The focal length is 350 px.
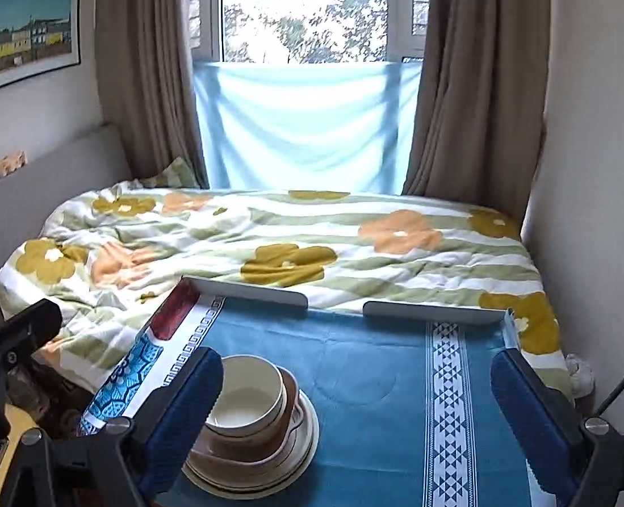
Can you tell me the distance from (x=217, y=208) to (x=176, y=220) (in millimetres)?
176

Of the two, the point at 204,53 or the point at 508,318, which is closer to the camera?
the point at 508,318

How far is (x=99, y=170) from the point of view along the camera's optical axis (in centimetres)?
151.7

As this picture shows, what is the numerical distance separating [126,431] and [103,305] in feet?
3.576

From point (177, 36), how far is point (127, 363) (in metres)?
1.565

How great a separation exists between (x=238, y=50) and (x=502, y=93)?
1.281m

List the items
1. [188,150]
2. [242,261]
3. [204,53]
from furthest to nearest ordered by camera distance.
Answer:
1. [188,150]
2. [204,53]
3. [242,261]

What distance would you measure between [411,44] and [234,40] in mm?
886

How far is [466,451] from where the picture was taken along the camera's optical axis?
376 millimetres

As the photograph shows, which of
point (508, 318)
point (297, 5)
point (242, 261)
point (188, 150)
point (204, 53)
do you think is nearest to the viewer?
point (508, 318)

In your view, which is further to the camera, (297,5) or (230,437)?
(297,5)

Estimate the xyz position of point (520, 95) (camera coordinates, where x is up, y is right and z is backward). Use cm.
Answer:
(65.8, 83.3, -113.3)

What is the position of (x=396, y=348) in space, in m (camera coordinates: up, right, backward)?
(-0.157, 0.137, -0.551)

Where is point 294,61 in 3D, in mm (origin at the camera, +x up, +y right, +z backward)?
(938, -109, -1533)

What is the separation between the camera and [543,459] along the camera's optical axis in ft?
0.223

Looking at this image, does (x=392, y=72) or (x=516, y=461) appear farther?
(x=392, y=72)

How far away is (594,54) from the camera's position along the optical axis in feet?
2.211

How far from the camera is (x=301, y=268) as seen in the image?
107.5cm

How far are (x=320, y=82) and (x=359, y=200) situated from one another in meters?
0.640

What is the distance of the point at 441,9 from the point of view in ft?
3.621

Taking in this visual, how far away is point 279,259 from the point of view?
1108 mm

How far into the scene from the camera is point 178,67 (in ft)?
4.925

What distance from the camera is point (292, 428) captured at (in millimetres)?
383
